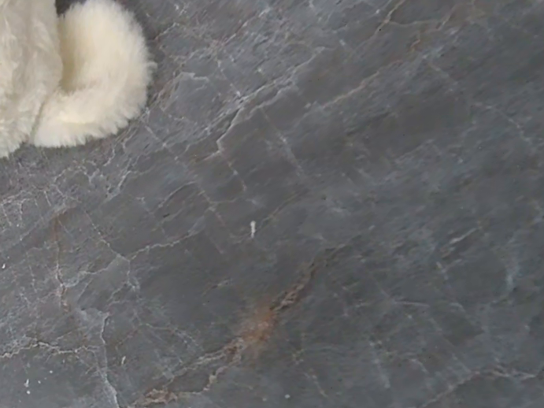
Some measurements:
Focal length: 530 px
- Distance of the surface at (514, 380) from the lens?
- about 19.4 centimeters
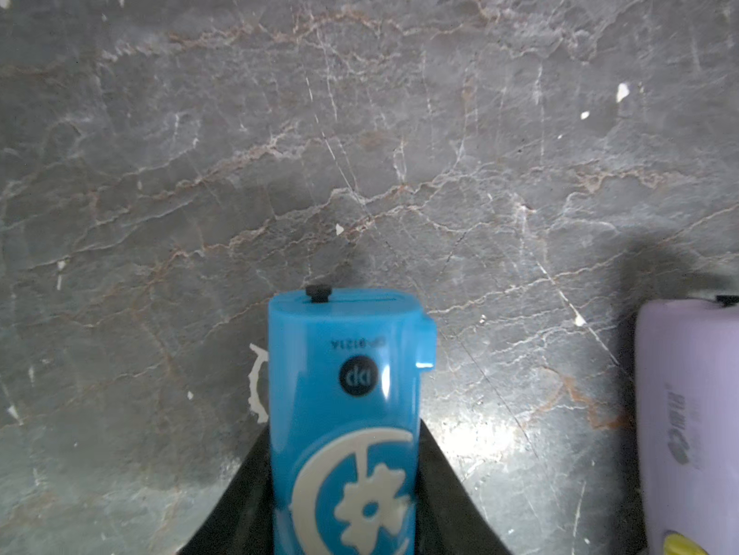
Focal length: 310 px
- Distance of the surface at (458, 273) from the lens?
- about 11.0 centimeters
